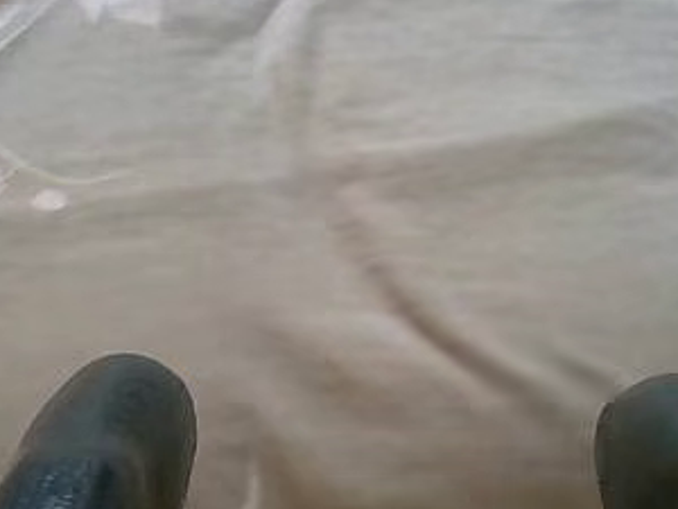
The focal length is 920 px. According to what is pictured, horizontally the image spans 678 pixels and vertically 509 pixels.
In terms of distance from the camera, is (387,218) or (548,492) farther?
(387,218)

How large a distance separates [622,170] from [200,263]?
132mm

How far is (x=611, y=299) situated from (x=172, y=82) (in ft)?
0.505

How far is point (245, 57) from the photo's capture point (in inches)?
12.19

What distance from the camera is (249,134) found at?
293 millimetres

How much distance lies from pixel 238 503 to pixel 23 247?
0.100 m

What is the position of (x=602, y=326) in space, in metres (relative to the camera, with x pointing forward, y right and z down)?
(0.258, 0.074, 0.021)

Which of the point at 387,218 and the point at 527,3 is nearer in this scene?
the point at 387,218

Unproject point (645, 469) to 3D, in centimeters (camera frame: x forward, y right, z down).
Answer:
(8.7, 3.0, 2.1)

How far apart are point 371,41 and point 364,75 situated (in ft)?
0.048

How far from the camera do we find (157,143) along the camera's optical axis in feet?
0.951

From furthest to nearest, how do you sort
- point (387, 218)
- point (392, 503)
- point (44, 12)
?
point (44, 12), point (387, 218), point (392, 503)

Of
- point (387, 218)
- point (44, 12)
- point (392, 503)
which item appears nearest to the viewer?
point (392, 503)

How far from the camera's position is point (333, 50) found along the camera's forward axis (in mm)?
311

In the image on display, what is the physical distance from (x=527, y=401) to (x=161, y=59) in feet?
0.533

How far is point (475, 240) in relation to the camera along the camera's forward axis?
273mm

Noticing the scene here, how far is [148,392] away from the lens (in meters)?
0.091

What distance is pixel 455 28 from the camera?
0.317m

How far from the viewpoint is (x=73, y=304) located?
0.259 m

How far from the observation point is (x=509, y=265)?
0.880 feet

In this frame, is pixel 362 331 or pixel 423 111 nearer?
pixel 362 331

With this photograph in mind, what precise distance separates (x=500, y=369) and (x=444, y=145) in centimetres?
7.7

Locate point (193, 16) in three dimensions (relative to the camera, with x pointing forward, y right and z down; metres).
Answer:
(0.318, -0.050, -0.079)
